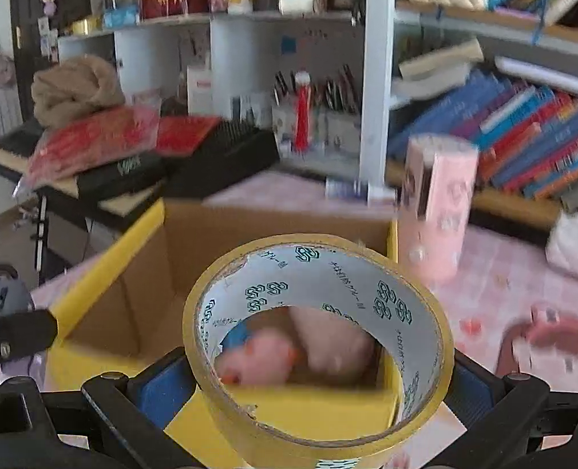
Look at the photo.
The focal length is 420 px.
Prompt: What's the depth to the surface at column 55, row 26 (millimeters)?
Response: 1636 mm.

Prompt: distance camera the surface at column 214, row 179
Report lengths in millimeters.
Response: 733 mm.

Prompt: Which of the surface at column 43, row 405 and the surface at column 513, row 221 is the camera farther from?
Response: The surface at column 513, row 221.

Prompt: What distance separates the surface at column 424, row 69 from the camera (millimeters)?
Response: 620 mm.

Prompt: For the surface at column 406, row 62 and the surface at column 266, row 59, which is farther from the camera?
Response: The surface at column 266, row 59.

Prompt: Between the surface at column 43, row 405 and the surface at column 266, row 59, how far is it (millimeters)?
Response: 1036 mm.

